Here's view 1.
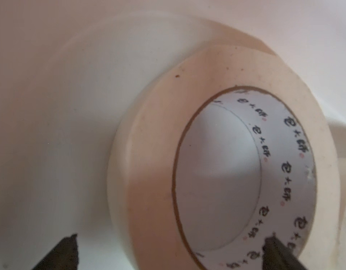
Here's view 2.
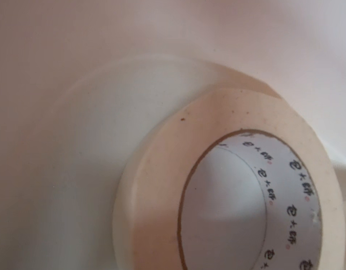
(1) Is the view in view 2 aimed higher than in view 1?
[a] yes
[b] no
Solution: [a] yes
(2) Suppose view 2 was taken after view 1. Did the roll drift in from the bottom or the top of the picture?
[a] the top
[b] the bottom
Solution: [a] the top
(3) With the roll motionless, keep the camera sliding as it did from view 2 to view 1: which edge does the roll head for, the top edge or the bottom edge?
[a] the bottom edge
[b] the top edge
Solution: [b] the top edge
